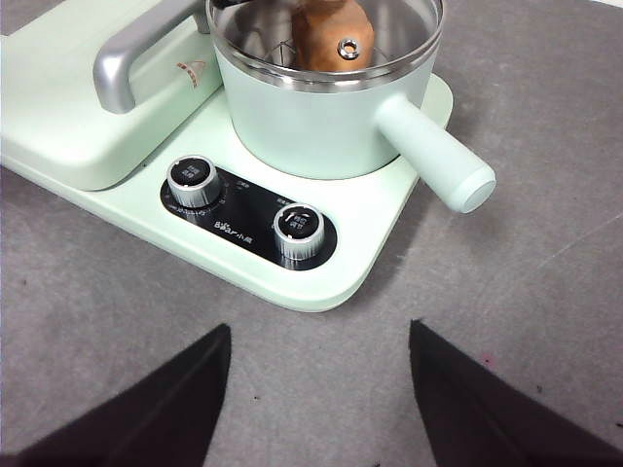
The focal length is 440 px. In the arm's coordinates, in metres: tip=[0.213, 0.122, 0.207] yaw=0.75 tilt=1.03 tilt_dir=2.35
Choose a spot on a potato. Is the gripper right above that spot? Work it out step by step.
Potato: pixel (330, 36)
Going straight down, the gripper lands: below the picture
Gap right in the picture: about 0.005 m
Gap up in the picture: about 0.228 m
Picture right, in the arm's axes = (cos(yaw), sin(yaw)) = (cos(0.75), sin(0.75)) = (0.732, 0.682)
Picture up, in the arm's axes = (-sin(yaw), cos(yaw)) = (-0.682, 0.732)
Move = gap right * picture right + gap up * picture up = 0.005 * (0.732, 0.682) + 0.228 * (-0.682, 0.732) = (-0.152, 0.170) m
Target = tip + move = (0.213, 0.122) + (-0.152, 0.170) = (0.061, 0.292) m
Length of the move = sqrt((-0.152)^2 + 0.170^2) = 0.228 m
Lined up (within 0.02 m)? 0.228 >= 0.02, so no
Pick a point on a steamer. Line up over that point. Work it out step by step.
Steamer: pixel (322, 117)
Going straight down, the gripper lands: below the picture
Gap right in the picture: about -0.001 m
Gap up in the picture: about 0.175 m
Picture right, in the arm's axes = (cos(yaw), sin(yaw)) = (cos(0.75), sin(0.75)) = (0.732, 0.682)
Picture up, in the arm's axes = (-sin(yaw), cos(yaw)) = (-0.682, 0.732)
Move = gap right * picture right + gap up * picture up = -0.001 * (0.732, 0.682) + 0.175 * (-0.682, 0.732) = (-0.120, 0.127) m
Target = tip + move = (0.213, 0.122) + (-0.120, 0.127) = (0.093, 0.249) m
Length of the move = sqrt((-0.120)^2 + 0.127^2) = 0.175 m
Lined up to begin with (within 0.02 m)? 0.175 >= 0.02, so no
